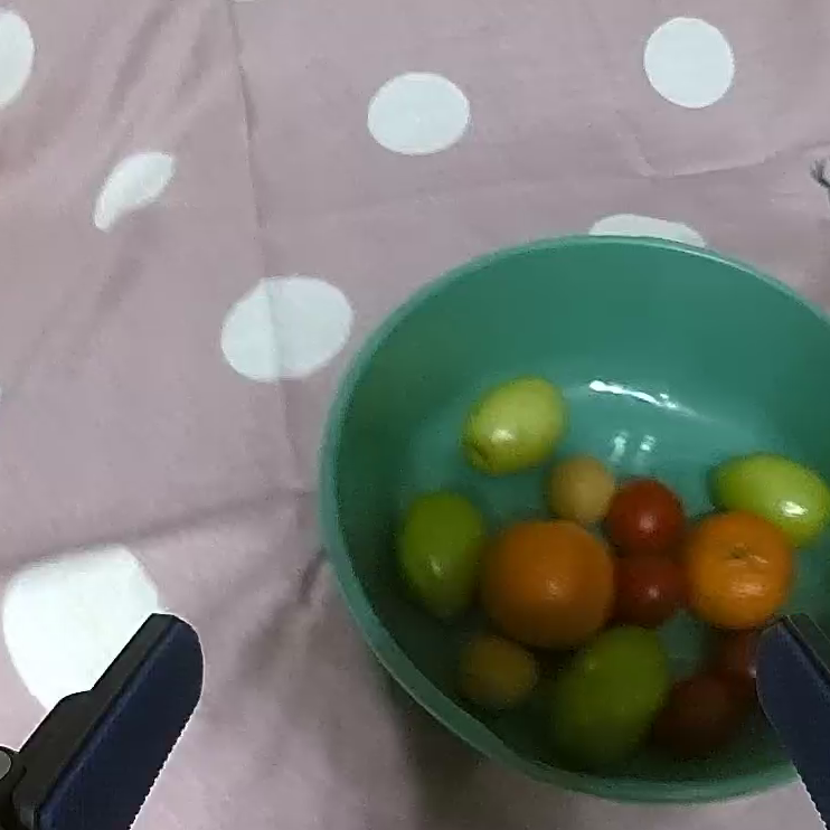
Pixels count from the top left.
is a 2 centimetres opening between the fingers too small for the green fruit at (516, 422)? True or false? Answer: true
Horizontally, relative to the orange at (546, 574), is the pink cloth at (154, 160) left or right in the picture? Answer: left
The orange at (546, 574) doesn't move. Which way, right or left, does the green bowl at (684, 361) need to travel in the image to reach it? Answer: left
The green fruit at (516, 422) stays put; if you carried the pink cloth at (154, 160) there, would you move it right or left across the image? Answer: right
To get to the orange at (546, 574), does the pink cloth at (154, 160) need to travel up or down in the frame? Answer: down
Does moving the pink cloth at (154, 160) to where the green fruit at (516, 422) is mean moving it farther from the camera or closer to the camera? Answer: closer
